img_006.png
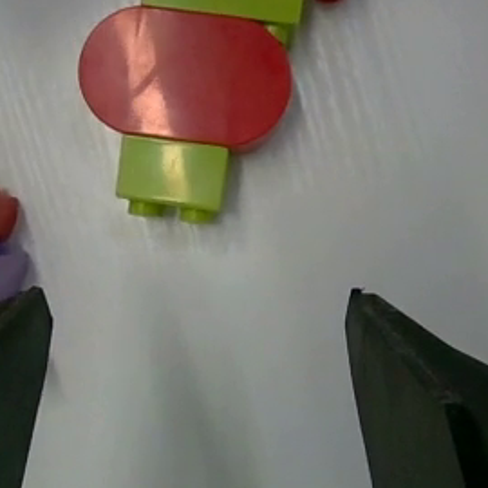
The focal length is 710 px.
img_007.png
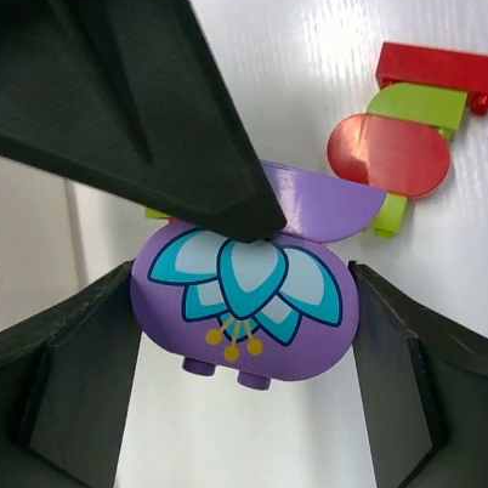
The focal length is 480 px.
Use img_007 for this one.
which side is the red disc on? Right
